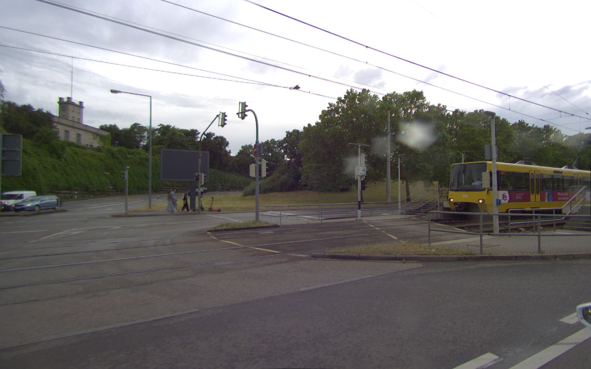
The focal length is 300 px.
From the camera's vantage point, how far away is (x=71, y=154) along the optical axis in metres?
51.4

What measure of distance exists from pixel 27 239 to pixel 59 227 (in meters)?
3.99

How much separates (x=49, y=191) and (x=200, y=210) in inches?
1255

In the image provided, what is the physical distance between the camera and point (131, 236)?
993 centimetres

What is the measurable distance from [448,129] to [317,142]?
2232 cm

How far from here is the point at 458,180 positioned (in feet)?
68.0

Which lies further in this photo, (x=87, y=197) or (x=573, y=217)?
(x=87, y=197)

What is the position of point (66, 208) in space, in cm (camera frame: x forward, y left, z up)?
(2862, 2180, -199)

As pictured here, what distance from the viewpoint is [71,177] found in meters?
48.7

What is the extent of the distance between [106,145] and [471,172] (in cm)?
6854

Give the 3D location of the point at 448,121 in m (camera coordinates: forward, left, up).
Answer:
(53.35, -26.61, 11.05)

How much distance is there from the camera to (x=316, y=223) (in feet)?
45.7

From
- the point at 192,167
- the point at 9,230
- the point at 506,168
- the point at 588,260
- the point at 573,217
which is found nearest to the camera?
the point at 588,260

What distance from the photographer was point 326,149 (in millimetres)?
46289

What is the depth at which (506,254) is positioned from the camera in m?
6.74

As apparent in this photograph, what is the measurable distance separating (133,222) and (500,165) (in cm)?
2134

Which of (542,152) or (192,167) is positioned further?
(542,152)

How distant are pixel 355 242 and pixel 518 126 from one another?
74121 millimetres

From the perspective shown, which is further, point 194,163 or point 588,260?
point 194,163

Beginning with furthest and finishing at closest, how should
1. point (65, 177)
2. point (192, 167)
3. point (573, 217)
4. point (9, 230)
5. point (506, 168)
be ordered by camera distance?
point (65, 177) > point (192, 167) > point (506, 168) > point (573, 217) > point (9, 230)

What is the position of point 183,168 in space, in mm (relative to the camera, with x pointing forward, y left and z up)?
(27701, 10452, 1642)

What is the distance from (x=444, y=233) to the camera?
10127 millimetres

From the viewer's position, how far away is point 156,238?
960 cm
